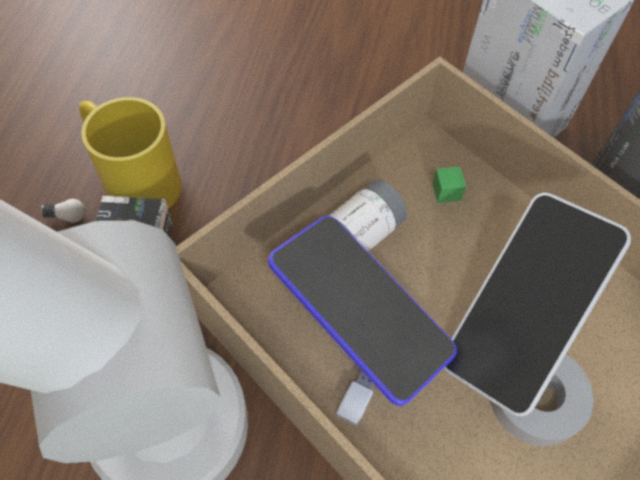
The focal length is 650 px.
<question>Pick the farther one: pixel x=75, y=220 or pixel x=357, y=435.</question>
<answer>Pixel x=75, y=220</answer>
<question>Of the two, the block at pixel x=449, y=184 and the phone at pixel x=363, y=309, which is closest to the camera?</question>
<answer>The phone</answer>
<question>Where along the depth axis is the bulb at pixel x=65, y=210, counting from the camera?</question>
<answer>Approximately 55 centimetres</answer>
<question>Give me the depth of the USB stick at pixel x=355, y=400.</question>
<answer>Approximately 48 centimetres</answer>
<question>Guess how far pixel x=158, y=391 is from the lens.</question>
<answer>Approximately 29 centimetres</answer>
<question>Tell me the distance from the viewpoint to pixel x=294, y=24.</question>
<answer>Approximately 70 centimetres</answer>
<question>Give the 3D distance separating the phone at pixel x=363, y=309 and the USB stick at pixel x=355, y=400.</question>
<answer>Approximately 7 centimetres</answer>
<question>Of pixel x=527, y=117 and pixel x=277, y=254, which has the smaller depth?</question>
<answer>Pixel x=277, y=254</answer>
